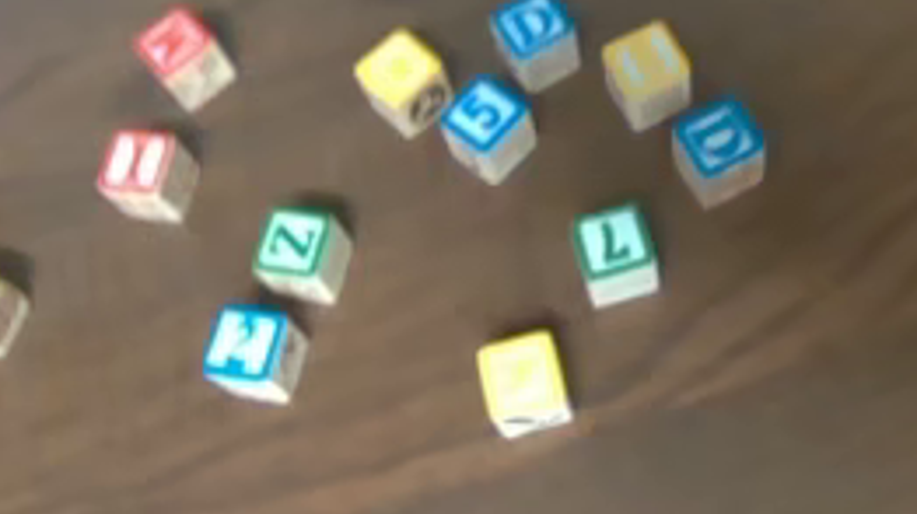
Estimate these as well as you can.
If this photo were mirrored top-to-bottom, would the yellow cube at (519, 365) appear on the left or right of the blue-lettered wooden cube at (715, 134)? left
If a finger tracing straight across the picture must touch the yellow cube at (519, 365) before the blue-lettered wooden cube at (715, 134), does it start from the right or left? left
